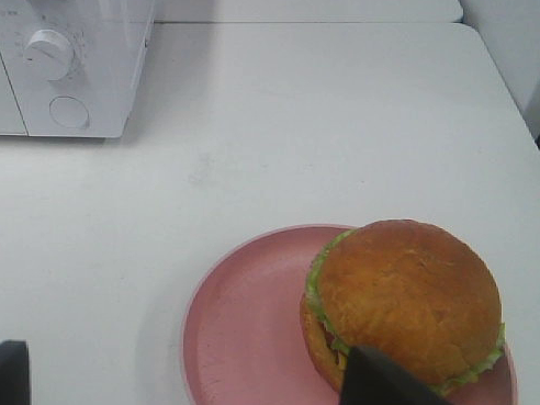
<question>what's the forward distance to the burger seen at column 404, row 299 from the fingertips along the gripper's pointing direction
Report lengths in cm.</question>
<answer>That'd be 16 cm.</answer>
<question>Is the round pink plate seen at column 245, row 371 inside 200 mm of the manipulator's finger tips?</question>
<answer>no</answer>
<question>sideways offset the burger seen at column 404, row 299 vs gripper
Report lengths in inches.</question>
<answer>Estimate: 5 in right.</answer>
